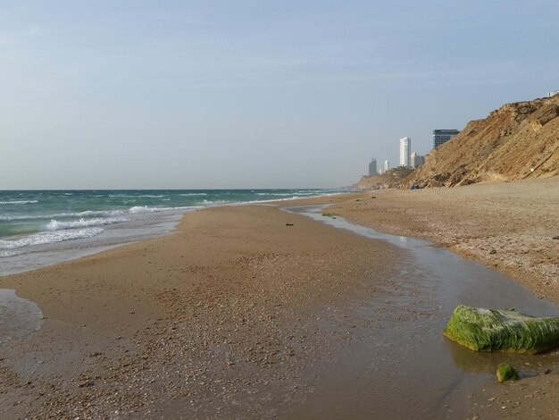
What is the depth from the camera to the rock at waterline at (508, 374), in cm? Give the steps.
Opposite edges: (495, 374), (518, 374)
True size parallel to the image plane ≈ 22.0 cm
Size in the image = 518 − 495 = 23 px
Focal length ≈ 430 px
Depth = focal length × true size ÷ size in the image = 430 × 22.0 ÷ 23 = 411.3 cm
